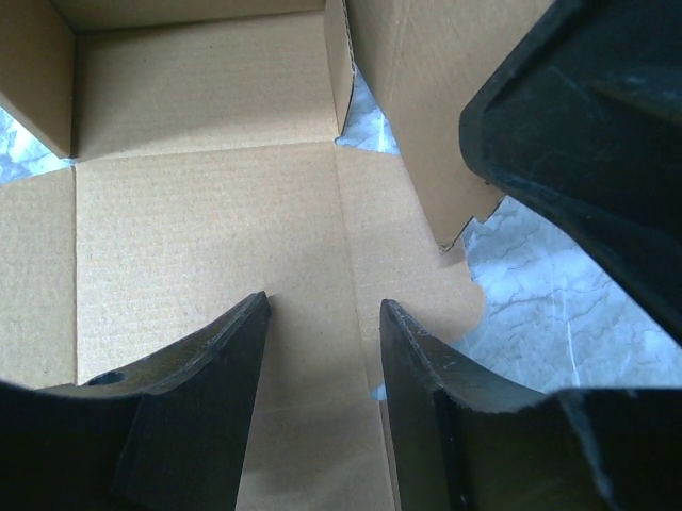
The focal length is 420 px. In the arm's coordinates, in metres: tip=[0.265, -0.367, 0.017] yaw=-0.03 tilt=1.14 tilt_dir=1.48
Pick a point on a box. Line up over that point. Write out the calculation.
Box: pixel (209, 192)
Spot straight below the gripper: (321, 310)
Error right in the image: about -0.045 m
Error up in the image: about 0.045 m
Image right, in the arm's axes = (cos(yaw), sin(yaw)) = (cos(-0.03), sin(-0.03)) = (1.000, -0.030)
Image up, in the arm's axes = (-sin(yaw), cos(yaw)) = (0.030, 1.000)
Move = error right * image right + error up * image up = -0.045 * (1.000, -0.030) + 0.045 * (0.030, 1.000) = (-0.044, 0.046) m
Goal = tip + move = (0.265, -0.367) + (-0.044, 0.046) = (0.221, -0.321) m
Length of the move = sqrt((-0.044)^2 + 0.046^2) = 0.064 m
Lined up already (within 0.02 m)? 0.064 >= 0.02, so no
